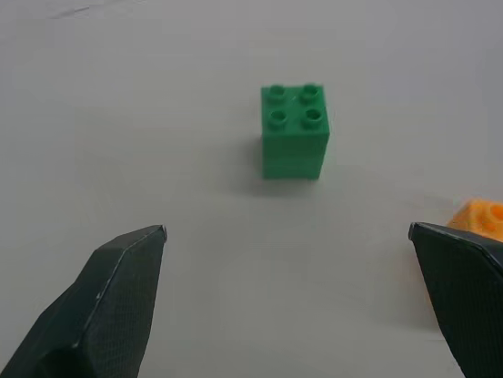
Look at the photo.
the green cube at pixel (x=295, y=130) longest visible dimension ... 0.04 meters
